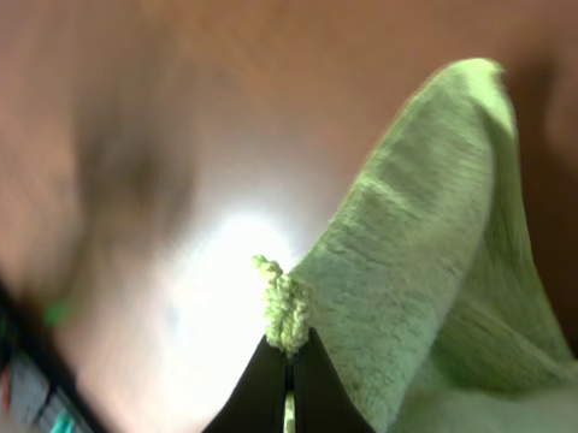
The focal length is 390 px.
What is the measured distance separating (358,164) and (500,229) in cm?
11.4

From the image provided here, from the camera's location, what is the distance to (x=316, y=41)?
1.053ft

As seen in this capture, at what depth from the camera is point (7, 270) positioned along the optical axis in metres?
0.480

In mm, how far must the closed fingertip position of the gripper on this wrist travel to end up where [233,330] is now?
287

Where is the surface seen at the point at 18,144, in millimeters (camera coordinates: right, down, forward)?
(-321, -85, 457)

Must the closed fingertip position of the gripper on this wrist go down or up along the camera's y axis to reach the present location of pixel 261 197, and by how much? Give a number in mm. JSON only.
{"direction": "up", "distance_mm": 51}

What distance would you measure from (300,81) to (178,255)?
0.660 ft

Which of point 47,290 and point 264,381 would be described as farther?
point 47,290

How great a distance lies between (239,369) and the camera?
1.211ft

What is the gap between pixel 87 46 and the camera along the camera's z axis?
1.340 feet

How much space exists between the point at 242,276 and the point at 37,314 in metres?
0.288

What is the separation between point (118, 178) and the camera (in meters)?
0.405

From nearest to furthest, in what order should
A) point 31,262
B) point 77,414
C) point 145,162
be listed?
point 145,162, point 77,414, point 31,262

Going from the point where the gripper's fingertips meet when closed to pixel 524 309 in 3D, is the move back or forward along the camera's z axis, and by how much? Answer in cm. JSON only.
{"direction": "forward", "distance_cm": 18.1}

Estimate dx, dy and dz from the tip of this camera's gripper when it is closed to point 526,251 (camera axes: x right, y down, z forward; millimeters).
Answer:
(169, -9, 180)

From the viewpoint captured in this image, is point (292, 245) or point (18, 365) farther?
point (18, 365)

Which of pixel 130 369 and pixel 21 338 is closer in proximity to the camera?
pixel 130 369

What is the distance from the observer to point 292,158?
1.099 ft

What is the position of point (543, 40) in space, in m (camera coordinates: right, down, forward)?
(0.174, -0.120, 0.265)

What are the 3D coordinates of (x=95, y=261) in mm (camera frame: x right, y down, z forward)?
(-212, 50, 425)

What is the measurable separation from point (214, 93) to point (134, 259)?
0.622 ft

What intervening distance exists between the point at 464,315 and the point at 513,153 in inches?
4.71

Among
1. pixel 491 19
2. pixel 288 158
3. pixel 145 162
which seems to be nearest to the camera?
pixel 491 19

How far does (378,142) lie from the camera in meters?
0.307

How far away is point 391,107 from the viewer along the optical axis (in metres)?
0.303

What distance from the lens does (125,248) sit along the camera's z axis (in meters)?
0.409

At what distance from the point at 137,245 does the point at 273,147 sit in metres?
0.180
